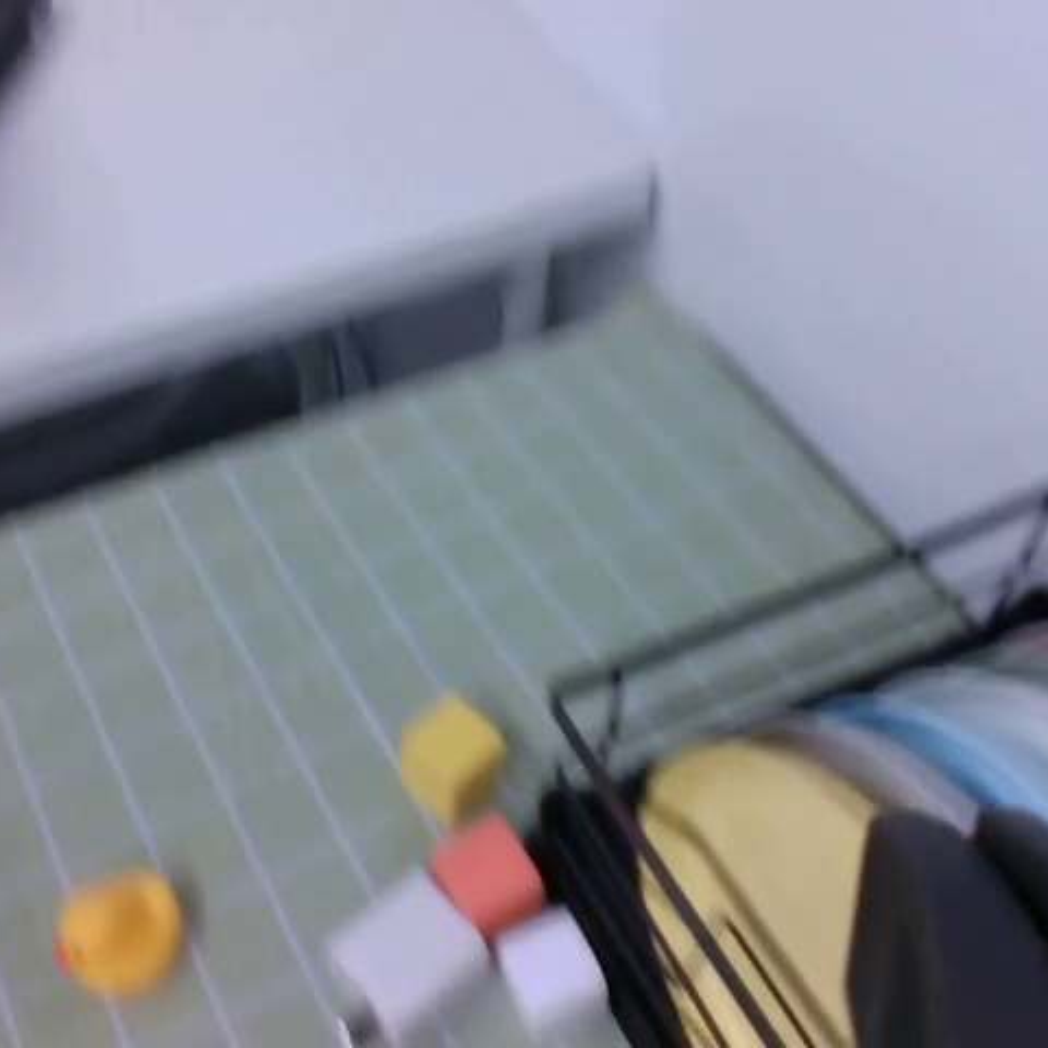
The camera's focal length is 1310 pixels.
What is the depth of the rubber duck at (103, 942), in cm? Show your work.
Real span: about 5.2 cm
Edge pixels: (58, 958), (182, 916)
Span in pixels = sqrt((182 - 58)^2 + (958 - 916)^2) = 131 px
Distance from the camera = focal length * real span / span in pixels = 1310 * 5.2 / 131 = 52.0 cm
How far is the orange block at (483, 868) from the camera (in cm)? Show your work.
Real span: about 4.2 cm
Edge pixels: (459, 835), (523, 922)
Span in pixels = sqrt((523 - 459)^2 + (922 - 835)^2) = 108 px
Distance from the camera = focal length * real span / span in pixels = 1310 * 4.2 / 108 = 50.9 cm
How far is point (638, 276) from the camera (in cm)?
88.3
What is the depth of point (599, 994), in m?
0.519
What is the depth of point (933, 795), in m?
0.410
